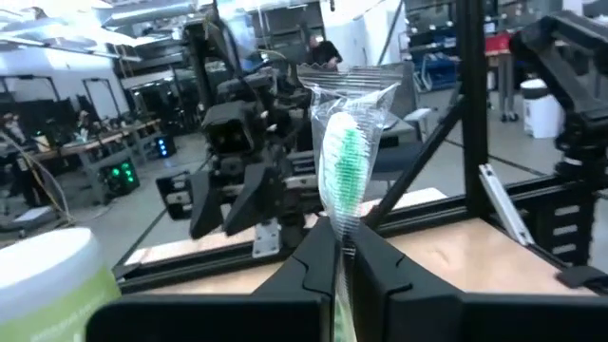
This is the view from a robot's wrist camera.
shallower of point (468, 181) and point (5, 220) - point (468, 181)
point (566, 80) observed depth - 60.6 cm
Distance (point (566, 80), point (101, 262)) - 82.7 cm
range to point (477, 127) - 52.9 cm
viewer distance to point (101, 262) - 29.1 cm
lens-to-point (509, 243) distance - 49.2 cm
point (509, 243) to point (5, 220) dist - 515.0 cm
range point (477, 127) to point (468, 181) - 10.3 cm
